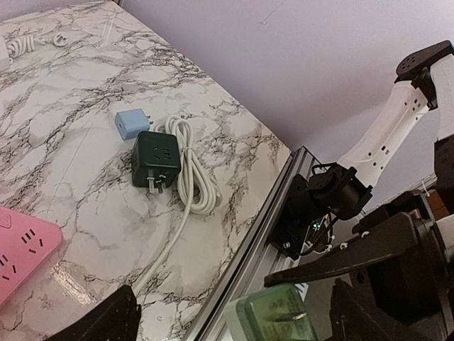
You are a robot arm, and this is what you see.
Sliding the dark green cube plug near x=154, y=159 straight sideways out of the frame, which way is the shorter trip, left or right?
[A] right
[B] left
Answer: B
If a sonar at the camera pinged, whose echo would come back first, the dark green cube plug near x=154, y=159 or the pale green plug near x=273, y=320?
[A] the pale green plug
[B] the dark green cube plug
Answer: A
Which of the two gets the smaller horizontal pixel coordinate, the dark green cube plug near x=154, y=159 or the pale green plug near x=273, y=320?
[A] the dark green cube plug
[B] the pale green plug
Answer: A
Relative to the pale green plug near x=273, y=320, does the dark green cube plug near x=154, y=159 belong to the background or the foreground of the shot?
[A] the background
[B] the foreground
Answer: A
